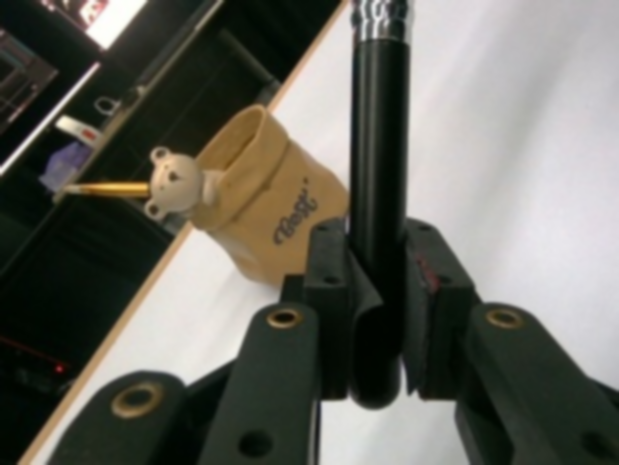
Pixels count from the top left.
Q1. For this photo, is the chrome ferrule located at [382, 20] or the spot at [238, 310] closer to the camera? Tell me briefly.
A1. Should be the chrome ferrule located at [382, 20].

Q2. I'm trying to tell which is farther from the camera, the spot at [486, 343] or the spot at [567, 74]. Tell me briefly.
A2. The more distant is the spot at [567, 74].

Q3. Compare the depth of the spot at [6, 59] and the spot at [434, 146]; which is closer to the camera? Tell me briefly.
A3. The spot at [434, 146], by the look of it.

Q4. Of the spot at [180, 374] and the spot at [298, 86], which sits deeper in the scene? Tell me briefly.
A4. The spot at [298, 86], by depth.

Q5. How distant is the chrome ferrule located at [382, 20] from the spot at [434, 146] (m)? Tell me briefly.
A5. It's about 0.155 m.

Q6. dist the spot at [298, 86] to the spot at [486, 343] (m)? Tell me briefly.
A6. My estimate is 0.445 m.

